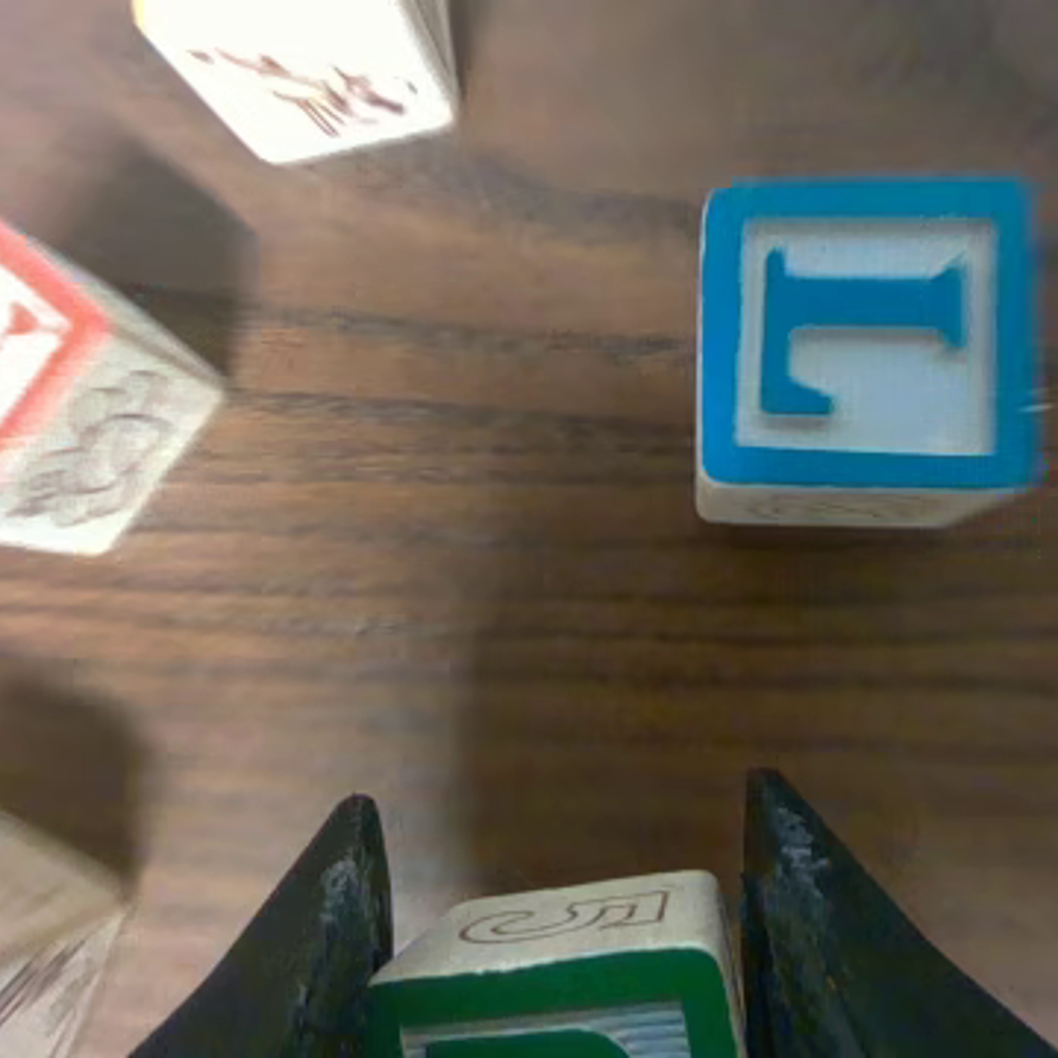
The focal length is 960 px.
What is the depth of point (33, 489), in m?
0.111
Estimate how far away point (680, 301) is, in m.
0.124
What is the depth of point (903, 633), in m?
0.114
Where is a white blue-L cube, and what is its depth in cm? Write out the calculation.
Pixel: (868, 421)
Edge pixels: (700, 352), (1035, 352)
Apparent size = 1035 - 700 = 335 px
Real size ≈ 3.0 cm
Distance from the camera = focal length · real size / apparent size = 960 · 3.0 / 335 = 8.6 cm
